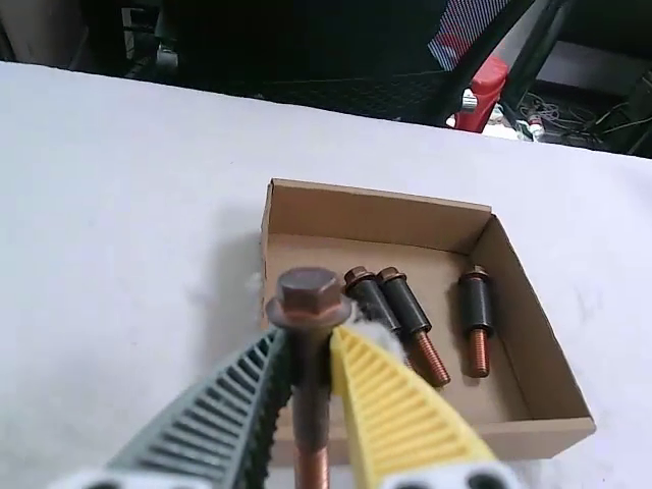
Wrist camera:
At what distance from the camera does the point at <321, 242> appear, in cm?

31.1 cm

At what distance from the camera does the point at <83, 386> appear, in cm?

21.3 cm

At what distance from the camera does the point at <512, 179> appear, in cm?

42.6 cm

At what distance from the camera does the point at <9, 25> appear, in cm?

92.5 cm

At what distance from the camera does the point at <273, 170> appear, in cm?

36.1 cm

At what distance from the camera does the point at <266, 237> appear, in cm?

26.0 cm

